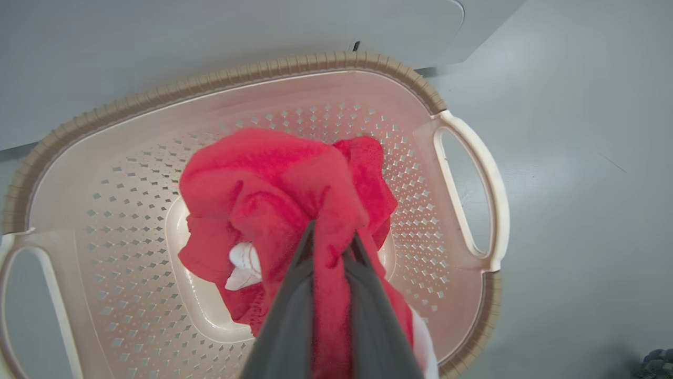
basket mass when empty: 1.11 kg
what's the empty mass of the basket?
1.11 kg
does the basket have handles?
Yes, it has a handle at each end.
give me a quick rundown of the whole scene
The camera looks down into a pale plastic basket with perforated sides and a tan rim. A bunched-up red cloth is at the gripper, with a bit of white fabric showing beside it. The basket sits on a plain grey surface next to a pale panel.
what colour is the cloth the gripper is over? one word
Red
Please tell me the depth of the basket at pixel column 316, row 60 as seen from the camera. No need to be exact.
15 cm
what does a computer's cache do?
It keeps frequently used data close at hand so it can be accessed faster.
